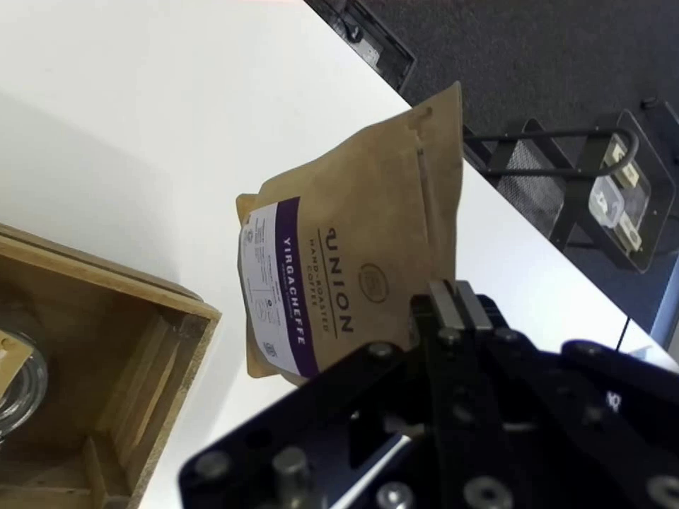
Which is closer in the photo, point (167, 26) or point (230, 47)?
point (167, 26)

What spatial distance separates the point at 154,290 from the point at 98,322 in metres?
0.15

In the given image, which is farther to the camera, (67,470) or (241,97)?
(241,97)

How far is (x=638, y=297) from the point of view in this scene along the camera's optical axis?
2905 mm

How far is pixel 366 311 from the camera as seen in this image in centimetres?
19.3

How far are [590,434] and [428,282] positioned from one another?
87 millimetres

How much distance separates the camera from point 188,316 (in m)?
0.50

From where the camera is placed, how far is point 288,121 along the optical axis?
0.64 meters

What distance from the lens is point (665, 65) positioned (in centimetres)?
268.5

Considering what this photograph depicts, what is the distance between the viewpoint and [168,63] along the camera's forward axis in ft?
1.82

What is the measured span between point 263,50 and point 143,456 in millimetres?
484

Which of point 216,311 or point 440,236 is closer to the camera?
point 440,236

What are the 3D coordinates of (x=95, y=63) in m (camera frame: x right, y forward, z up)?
(-0.255, 0.516, 0.201)

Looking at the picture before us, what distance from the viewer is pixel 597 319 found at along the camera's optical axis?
45.59 inches

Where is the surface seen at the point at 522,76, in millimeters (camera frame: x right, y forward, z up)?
(783, 2045, 761)

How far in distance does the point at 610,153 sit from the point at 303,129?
2.808ft

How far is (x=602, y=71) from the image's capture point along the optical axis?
2363mm

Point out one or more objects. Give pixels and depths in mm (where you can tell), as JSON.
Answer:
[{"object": "paper bag", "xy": [363, 247], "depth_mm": 189}, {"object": "cart", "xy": [531, 187], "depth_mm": 1583}, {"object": "table", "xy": [86, 107], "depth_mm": 516}, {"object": "box", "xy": [100, 331], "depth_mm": 552}, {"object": "partly hidden clear container", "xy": [26, 392]}]
